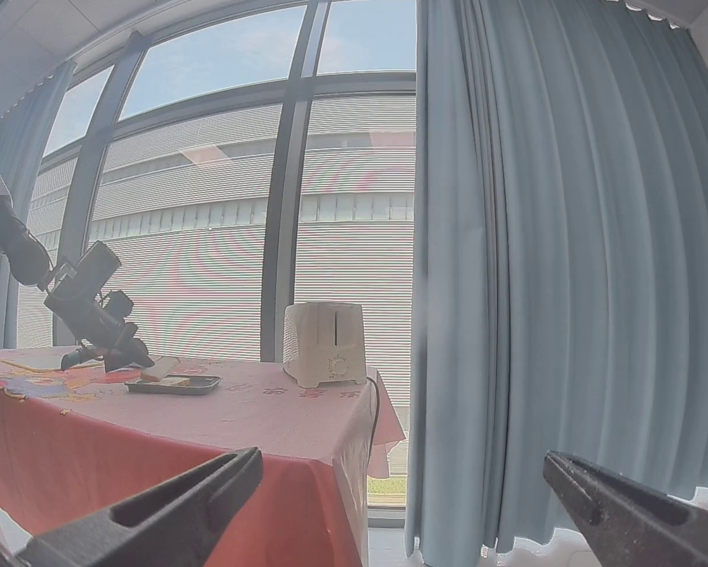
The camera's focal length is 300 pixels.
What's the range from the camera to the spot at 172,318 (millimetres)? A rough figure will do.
1386
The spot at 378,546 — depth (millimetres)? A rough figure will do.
928
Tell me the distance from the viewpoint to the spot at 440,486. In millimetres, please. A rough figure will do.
815
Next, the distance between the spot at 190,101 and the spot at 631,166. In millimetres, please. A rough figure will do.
2168
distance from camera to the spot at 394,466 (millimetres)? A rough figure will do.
1072
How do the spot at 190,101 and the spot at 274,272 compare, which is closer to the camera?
spot at 274,272
